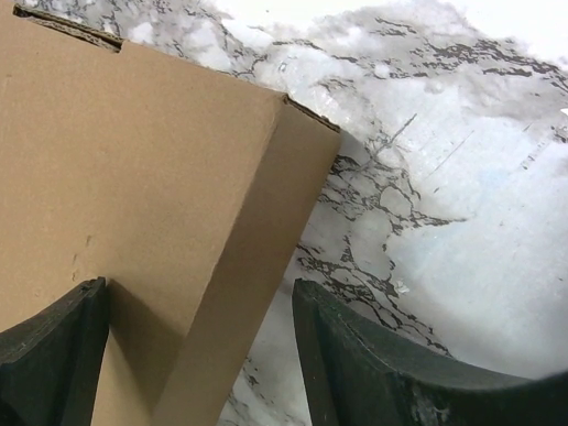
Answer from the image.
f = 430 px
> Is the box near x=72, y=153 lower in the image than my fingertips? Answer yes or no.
no
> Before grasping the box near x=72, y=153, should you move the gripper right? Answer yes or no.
no
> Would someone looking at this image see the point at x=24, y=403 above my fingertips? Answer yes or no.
no
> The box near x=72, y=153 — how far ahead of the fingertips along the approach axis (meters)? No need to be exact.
roughly 0.04 m
